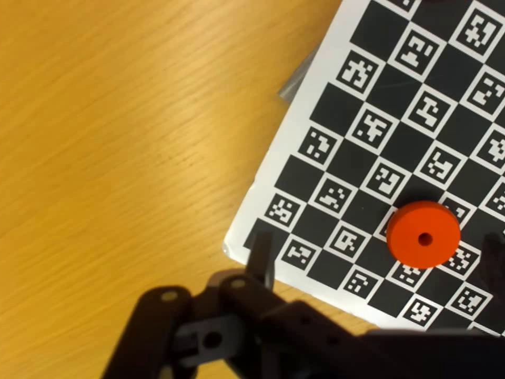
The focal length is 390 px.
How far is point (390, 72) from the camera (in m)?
0.18
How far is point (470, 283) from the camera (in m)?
0.22
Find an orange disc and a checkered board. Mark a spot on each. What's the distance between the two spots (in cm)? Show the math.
Orange disc: at (422, 230), depth ≈ 19.8 cm
Checkered board: at (464, 92), depth ≈ 18.3 cm
Difference in the image plane ≈ 6.9 cm
Depth difference = 19.8 - 18.3 = 1.5 cm
Straight-line distance = √(difference in the image plane² + depth difference²) = √(6.9² + 1.5²) = 7.1 cm
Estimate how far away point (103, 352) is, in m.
0.28
